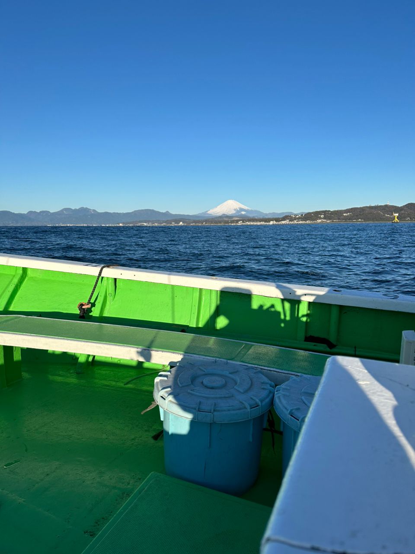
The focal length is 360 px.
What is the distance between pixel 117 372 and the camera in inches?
188

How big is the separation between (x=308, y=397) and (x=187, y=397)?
838mm

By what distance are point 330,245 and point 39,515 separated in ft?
153

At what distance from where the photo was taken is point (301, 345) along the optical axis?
4504 millimetres

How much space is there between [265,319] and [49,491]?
10.3ft

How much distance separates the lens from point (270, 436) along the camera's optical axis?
3553 millimetres

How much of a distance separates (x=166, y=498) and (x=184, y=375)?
819 mm

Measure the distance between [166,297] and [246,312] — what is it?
1196 mm

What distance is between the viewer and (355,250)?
3725cm

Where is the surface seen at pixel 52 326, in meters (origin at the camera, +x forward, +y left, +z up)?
(4.13, 1.77, -0.57)

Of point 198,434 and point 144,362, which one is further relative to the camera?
point 144,362

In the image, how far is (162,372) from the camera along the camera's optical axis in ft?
9.59

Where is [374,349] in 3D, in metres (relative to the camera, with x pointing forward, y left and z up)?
(4.48, -2.06, -0.89)

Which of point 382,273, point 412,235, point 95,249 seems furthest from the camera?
point 412,235

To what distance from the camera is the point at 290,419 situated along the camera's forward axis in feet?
7.60

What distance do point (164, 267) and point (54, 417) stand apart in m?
19.6

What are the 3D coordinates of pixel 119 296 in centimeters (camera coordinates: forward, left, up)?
(548, 133, -30)

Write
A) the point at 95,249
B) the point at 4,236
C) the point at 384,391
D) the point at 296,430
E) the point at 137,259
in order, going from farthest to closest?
the point at 4,236 → the point at 95,249 → the point at 137,259 → the point at 296,430 → the point at 384,391

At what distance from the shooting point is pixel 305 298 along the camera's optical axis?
4.54m

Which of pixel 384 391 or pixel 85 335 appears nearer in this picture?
pixel 384 391

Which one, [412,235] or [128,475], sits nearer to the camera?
[128,475]

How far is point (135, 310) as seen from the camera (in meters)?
5.38

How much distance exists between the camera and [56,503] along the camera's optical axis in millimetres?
2580
